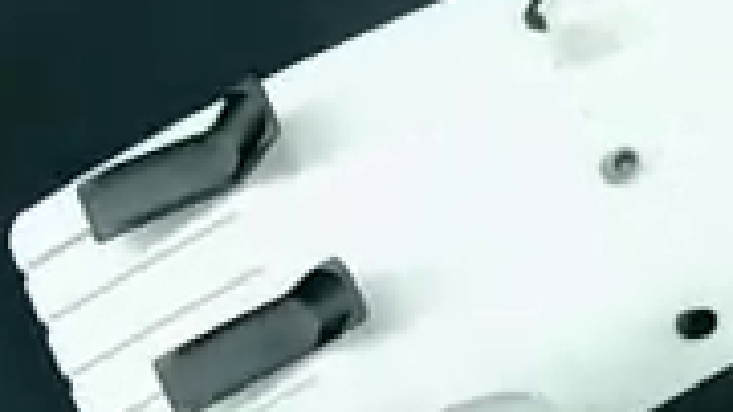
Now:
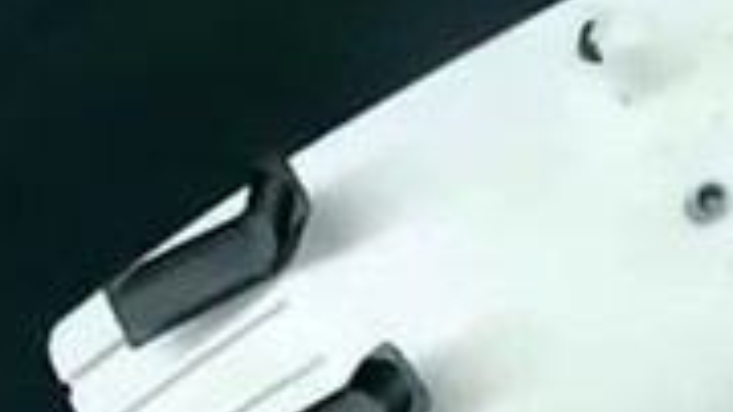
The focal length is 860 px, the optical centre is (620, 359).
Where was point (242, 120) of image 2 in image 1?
[210, 44]
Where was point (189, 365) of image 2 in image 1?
[144, 262]
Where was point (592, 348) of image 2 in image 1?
[506, 282]
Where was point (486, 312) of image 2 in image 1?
[417, 240]
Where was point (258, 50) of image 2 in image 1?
out of view
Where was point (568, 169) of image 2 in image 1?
[502, 122]
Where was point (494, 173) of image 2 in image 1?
[438, 118]
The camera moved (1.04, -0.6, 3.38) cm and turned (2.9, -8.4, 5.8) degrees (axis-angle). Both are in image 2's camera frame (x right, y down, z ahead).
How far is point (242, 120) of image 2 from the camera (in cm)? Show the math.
Match in image 1: (210, 44)
Lens distortion: too large to triangulate
Estimated depth: about 25.0 cm
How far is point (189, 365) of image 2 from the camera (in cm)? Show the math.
Match in image 1: (144, 262)
Lens distortion: too large to triangulate
Estimated depth: about 23.7 cm
